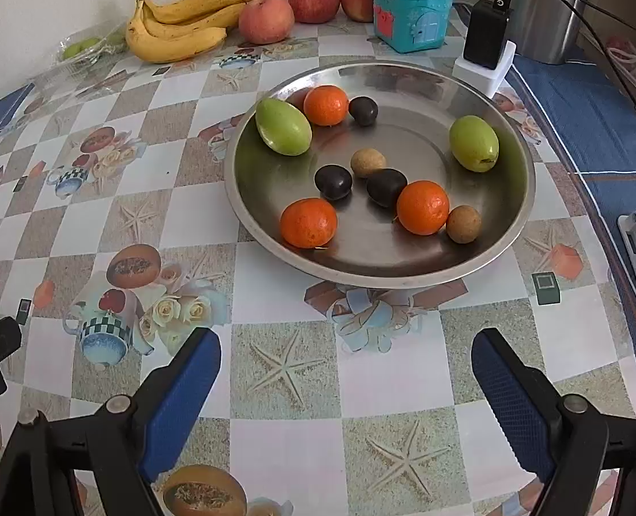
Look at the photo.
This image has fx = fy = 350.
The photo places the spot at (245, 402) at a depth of 7.8 inches.
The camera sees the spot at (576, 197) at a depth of 9.5 inches.
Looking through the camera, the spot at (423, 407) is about 7.3 inches away.
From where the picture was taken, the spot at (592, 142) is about 10.8 inches away.
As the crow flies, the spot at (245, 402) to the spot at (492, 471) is 6.0 inches.
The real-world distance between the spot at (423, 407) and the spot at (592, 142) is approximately 12.7 inches.
